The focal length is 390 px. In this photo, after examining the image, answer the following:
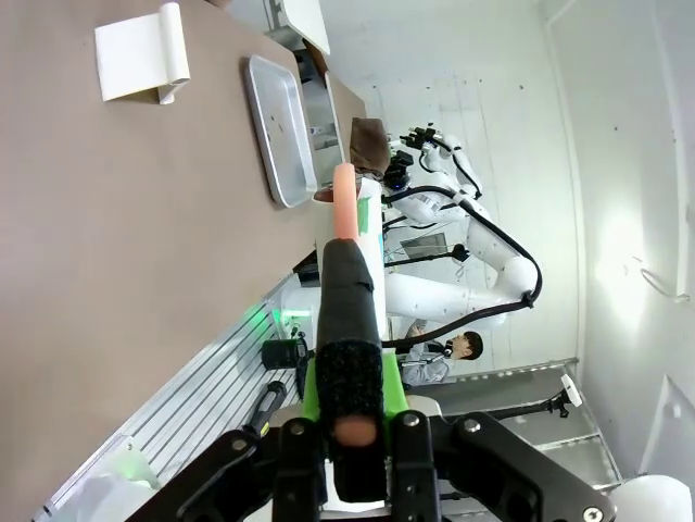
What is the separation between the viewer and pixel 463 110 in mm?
3505

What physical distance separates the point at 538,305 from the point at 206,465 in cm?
451.0

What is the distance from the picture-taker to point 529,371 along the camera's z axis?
435.4 cm

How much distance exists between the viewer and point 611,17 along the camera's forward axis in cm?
182.7

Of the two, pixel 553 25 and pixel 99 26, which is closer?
pixel 99 26

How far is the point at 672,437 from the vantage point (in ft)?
6.146

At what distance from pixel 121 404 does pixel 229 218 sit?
0.374m

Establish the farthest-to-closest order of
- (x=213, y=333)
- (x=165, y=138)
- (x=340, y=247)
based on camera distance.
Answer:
(x=213, y=333) > (x=165, y=138) > (x=340, y=247)

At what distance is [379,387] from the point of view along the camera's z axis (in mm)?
112

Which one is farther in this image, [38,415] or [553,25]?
[553,25]

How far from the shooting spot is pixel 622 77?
2.003 meters

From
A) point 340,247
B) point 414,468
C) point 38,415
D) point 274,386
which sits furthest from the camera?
point 274,386

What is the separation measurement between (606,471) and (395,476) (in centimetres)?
353.0

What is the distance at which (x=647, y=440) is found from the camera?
86.95 inches

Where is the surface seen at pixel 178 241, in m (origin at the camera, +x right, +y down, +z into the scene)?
(-0.243, -0.054, 0.501)

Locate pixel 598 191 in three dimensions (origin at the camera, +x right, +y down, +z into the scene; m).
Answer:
(2.163, -0.790, 2.959)

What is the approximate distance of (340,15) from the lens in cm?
333.3

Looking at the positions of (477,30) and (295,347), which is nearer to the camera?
(295,347)

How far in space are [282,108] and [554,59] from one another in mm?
3523

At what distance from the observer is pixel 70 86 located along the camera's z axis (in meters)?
0.309

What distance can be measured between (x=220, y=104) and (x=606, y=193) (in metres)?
3.239

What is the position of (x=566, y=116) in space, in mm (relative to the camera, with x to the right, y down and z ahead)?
(2098, -1628, 3274)

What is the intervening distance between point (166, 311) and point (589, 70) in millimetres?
3430
